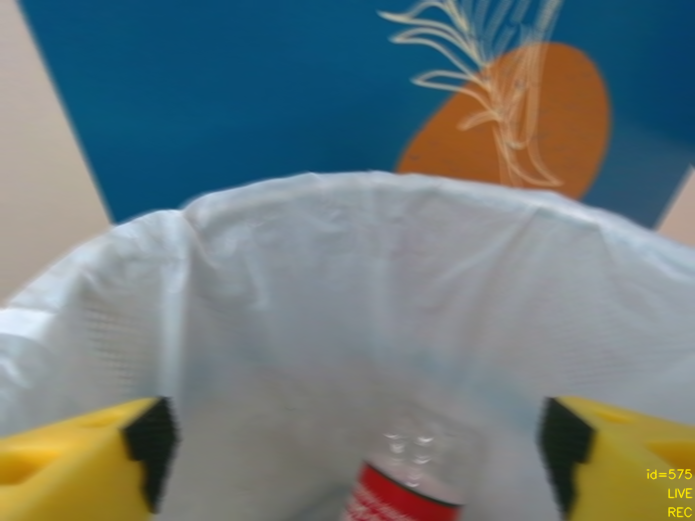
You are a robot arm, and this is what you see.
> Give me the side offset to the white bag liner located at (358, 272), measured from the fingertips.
0.3 cm right.
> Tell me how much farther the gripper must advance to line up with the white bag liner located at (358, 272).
About 11.1 cm.
